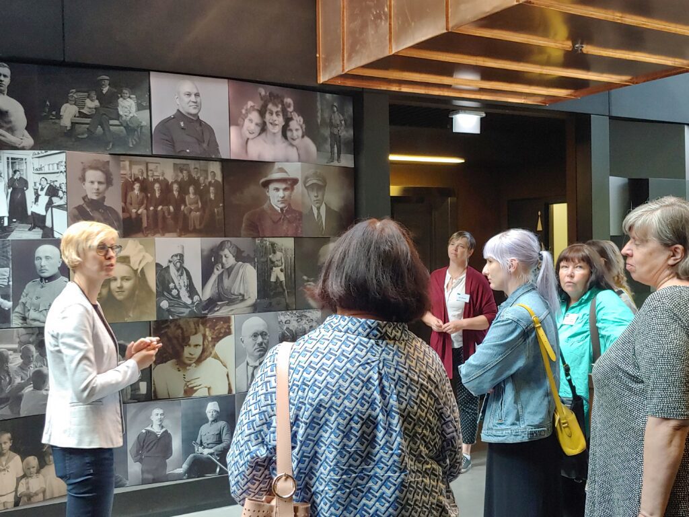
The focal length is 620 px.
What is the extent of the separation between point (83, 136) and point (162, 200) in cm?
60

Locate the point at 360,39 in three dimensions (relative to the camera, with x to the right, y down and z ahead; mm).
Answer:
(106, -1409, 3965)

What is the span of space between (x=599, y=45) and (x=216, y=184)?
8.69 ft

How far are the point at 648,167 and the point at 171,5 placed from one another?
516 centimetres

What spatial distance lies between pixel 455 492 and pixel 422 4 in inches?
128

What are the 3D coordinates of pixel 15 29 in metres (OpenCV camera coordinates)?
(-1.87, -1.30, 3.49)

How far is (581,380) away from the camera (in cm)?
333

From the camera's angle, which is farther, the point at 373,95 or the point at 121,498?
the point at 373,95

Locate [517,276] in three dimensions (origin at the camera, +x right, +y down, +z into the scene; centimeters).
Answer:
(80, 8, 287)

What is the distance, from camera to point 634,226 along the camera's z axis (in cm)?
199

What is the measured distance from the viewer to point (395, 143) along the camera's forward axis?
7523 millimetres

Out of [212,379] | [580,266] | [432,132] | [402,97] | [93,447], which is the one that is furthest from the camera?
[432,132]

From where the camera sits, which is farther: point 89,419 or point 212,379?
point 212,379

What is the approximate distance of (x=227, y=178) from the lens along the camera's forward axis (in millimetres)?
4238

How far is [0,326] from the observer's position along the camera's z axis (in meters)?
3.51

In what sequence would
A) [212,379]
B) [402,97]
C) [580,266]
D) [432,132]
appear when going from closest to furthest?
[580,266] → [212,379] → [402,97] → [432,132]

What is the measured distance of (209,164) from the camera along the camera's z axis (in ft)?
13.7

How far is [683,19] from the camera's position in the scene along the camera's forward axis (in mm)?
3602

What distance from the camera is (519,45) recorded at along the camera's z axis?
12.2 feet

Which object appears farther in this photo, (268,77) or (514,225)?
(514,225)

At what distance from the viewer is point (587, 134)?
239 inches

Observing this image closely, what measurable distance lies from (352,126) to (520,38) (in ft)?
5.14

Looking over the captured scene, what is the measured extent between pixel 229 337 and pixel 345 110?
76.2 inches
